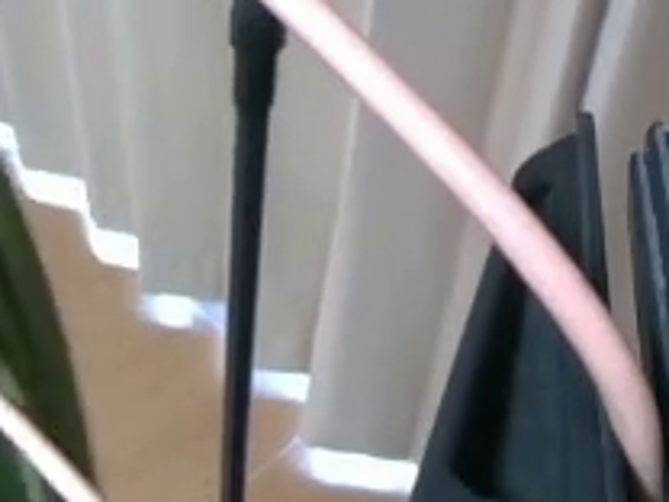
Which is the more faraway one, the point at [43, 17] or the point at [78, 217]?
the point at [78, 217]
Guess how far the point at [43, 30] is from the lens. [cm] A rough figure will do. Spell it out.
one hundred twenty-four centimetres
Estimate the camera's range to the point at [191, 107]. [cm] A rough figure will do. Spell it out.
one hundred fifteen centimetres
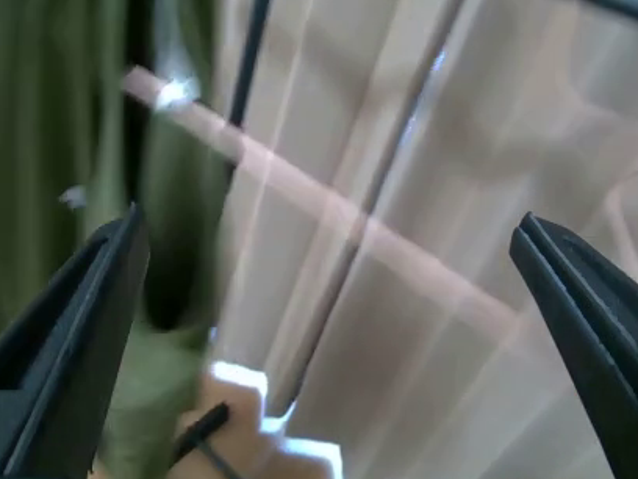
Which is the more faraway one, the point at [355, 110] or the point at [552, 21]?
the point at [355, 110]
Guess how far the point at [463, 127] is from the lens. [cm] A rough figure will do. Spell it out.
sixty-seven centimetres
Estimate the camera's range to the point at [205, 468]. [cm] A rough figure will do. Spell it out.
one hundred seven centimetres
